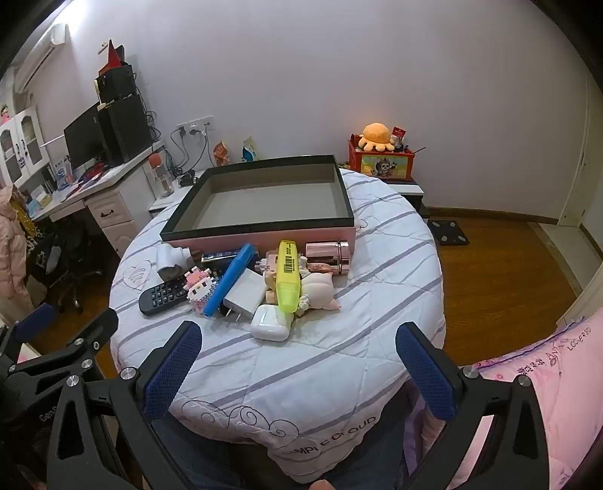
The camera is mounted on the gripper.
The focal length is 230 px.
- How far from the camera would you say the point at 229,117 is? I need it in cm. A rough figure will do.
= 111
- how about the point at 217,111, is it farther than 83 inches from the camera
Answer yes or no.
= No
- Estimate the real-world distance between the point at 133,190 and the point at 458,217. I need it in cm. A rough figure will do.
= 217
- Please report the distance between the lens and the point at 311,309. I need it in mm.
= 259
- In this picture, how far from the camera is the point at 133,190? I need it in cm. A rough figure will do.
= 95
